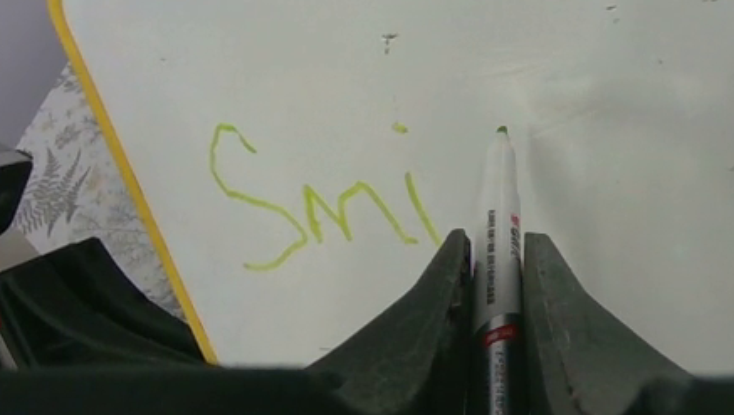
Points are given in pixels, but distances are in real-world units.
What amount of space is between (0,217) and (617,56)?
29.9 centimetres

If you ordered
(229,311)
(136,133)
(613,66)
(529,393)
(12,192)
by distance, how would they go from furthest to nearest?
1. (12,192)
2. (229,311)
3. (136,133)
4. (613,66)
5. (529,393)

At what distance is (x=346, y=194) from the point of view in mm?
267

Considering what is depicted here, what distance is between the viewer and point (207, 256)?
0.317 meters

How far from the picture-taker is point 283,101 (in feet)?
0.852

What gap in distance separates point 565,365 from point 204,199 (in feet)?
0.780

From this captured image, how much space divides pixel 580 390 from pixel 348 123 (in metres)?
0.189

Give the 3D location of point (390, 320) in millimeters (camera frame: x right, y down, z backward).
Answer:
(4, 15, -100)

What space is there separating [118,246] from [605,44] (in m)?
0.459

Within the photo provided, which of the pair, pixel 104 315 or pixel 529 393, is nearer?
pixel 529 393

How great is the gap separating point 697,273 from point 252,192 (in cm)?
16.4

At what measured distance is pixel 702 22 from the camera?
0.591 ft

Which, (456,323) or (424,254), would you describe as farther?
(424,254)

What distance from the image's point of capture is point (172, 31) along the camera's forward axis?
0.268 m

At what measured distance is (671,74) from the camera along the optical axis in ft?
0.626

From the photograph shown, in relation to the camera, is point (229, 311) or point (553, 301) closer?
point (553, 301)

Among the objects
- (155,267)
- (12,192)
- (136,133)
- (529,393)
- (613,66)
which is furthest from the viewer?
(155,267)

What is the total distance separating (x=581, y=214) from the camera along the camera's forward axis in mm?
226

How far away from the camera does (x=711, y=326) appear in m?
0.225

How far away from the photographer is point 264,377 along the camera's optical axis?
3.7 cm

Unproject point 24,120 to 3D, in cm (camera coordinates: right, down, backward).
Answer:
(-32.0, -8.5, -75.9)

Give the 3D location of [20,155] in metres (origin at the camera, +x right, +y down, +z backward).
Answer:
(-0.157, -0.025, -0.371)

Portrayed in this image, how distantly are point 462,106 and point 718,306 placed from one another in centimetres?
10.5
